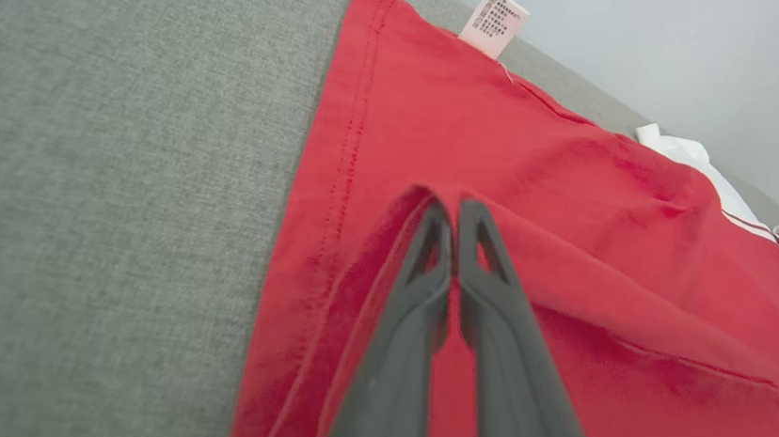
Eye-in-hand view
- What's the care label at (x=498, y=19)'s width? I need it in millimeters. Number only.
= 23
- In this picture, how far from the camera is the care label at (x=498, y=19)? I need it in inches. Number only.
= 9.0
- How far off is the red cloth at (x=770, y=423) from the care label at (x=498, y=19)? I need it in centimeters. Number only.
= 23.5
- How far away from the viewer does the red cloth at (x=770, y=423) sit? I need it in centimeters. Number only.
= 21.2
